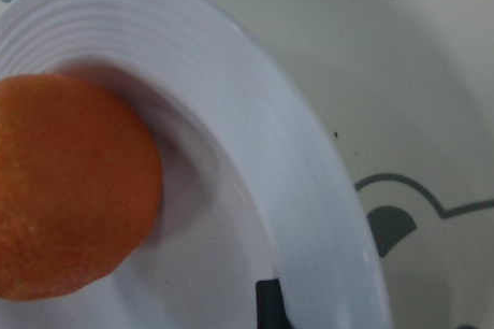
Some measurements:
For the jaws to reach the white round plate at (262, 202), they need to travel 1.0 centimetres to the left, 4.4 centimetres up and 3.0 centimetres back.
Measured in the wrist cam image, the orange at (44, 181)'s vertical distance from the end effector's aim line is 4.7 centimetres up.
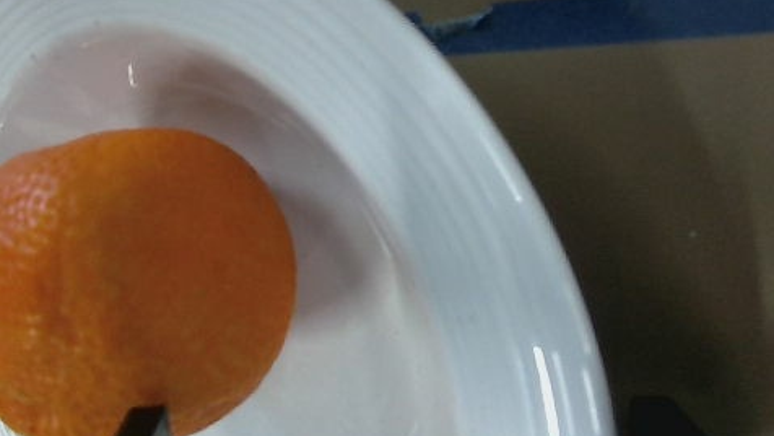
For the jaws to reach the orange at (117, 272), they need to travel 5.3 centimetres to the left, 3.8 centimetres up and 1.7 centimetres back.
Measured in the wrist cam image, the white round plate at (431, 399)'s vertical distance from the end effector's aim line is 0.5 centimetres up.
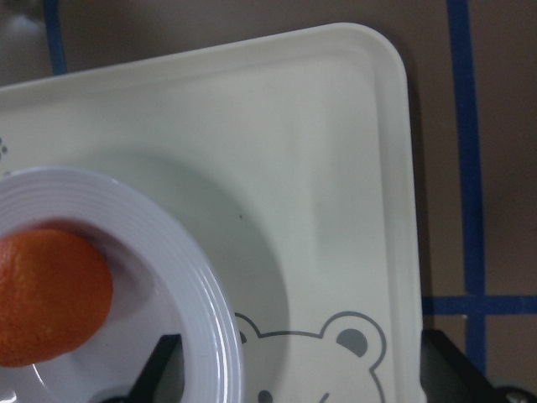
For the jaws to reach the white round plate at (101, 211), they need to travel 10.5 centimetres to the left, 4.8 centimetres up and 5.8 centimetres forward.
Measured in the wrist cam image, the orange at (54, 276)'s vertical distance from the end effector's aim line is 1.8 centimetres up.
